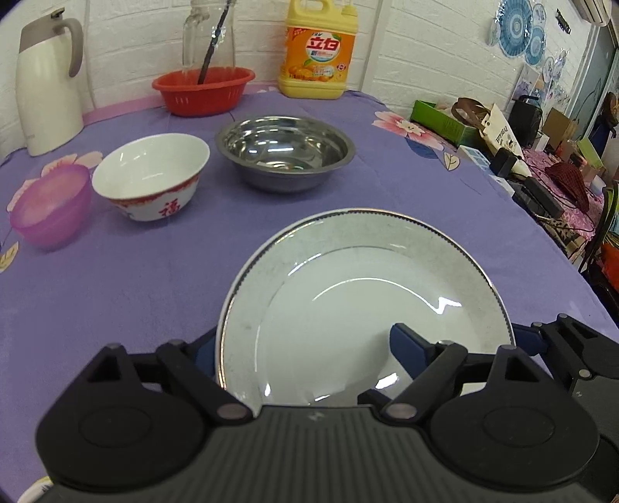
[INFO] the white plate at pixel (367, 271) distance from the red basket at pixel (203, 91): 0.38 metres
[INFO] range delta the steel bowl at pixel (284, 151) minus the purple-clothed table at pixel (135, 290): 0.13 metres
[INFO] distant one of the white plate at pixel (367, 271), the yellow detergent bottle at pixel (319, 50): the yellow detergent bottle
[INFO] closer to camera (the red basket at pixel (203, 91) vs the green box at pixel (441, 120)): the red basket
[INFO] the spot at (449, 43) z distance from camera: 0.65 metres
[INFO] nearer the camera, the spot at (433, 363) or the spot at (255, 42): the spot at (433, 363)
